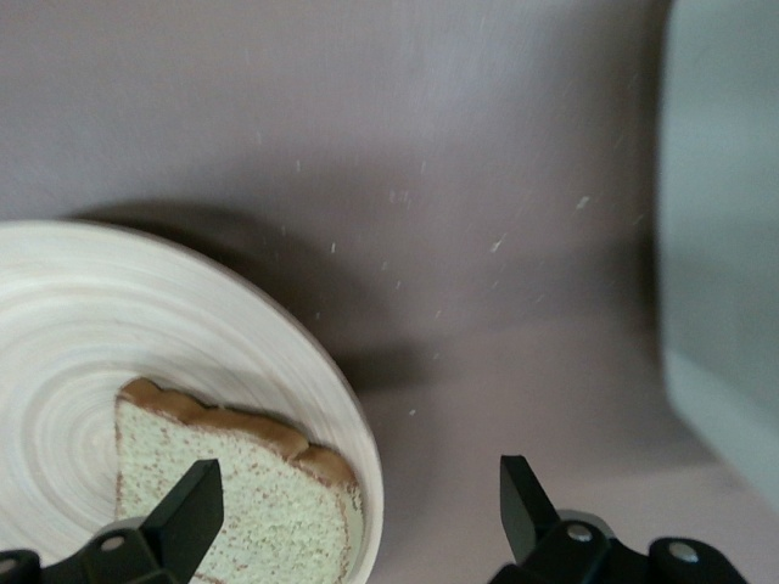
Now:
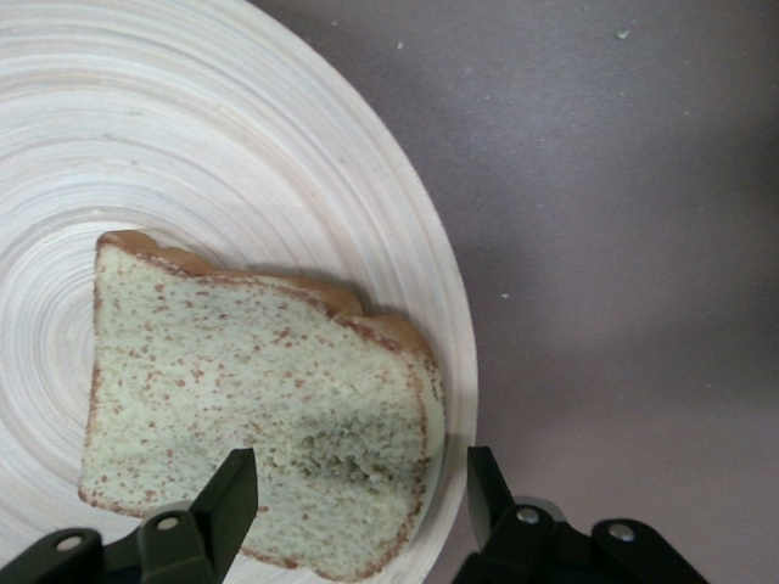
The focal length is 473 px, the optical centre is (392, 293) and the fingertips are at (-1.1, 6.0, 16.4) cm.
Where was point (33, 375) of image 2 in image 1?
[68, 467]
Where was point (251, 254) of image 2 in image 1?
[227, 396]
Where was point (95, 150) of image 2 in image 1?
[107, 328]
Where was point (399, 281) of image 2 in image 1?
[330, 427]
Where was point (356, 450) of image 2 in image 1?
[304, 538]
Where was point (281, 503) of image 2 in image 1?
[256, 563]
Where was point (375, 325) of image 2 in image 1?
[315, 468]
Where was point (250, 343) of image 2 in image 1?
[231, 469]
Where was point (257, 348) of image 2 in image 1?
[236, 472]
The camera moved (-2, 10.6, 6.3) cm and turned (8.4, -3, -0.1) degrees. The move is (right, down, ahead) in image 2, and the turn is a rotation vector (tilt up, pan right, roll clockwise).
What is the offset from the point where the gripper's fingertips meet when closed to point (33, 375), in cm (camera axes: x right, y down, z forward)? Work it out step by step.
In image 1: (68, 467)
Lens distortion: small
Corrected for the turn = (68, 467) rotated by (-8.4, 3, 0.1) degrees = (83, 542)
Parallax in y = 542 − 375 = 167 px
Pixels from centre = 542 − 293 = 249 px
Depth = (focal length × move down − pixels from centre × move ahead) / parallax = (473 × 10.6 − 249 × 6.3) / 167 = (5013.8 − 1568.7) / 167 = 3445.1 / 167 = 20.6 cm
Right of the camera ≈ -15.9 cm
Down from the camera ≈ 3.6 cm
From the fingertips = (right, down, depth) − fingertips = (-15.9, 3.6, 20.6) − (-1.1, 6.0, 16.4) = (-14.8, -2.4, 4.2) cm
Between the fingers? no
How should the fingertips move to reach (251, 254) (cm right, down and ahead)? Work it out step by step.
In image 1: (227, 396)
Lens distortion: small
Corrected for the turn = (227, 396) rotated by (-8.4, 3, 0.1) degrees = (248, 469)
Parallax in y = 469 − 254 = 215 px
Pixels from centre = 469 − 293 = 176 px
Depth = (focal length × move down − pixels from centre × move ahead) / parallax = (473 × 10.6 − 176 × 6.3) / 215 = (5013.8 − 1108.8) / 215 = 3905 / 215 = 18.2 cm
Right of the camera = (x − centre x) × depth / focal length = (251 − 392) × 18.2 / 473 = -5.4 cm
Down from the camera = (y − centre y) × depth / focal length = (254 − 293) × 18.2 / 473 = -1.5 cm
From the fingertips = (right, down, depth) − fingertips = (-5.4, -1.5, 18.2) − (-1.1, 6.0, 16.4) = (-4.3, -7.5, 1.8) cm
Between the fingers? no
